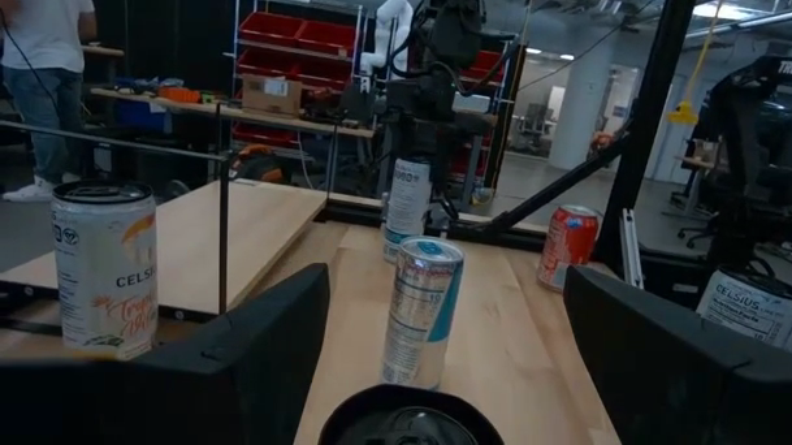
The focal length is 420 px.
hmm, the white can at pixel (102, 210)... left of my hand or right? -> left
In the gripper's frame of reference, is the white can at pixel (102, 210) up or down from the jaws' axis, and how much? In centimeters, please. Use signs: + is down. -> 3.1
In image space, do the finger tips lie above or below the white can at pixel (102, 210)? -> below
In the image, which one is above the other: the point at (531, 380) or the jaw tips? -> the jaw tips
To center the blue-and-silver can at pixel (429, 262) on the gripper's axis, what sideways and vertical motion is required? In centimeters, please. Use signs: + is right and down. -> -0.3, 8.4
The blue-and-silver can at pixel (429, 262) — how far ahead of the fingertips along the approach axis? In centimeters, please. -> 18.5
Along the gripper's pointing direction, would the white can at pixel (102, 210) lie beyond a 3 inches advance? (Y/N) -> Y
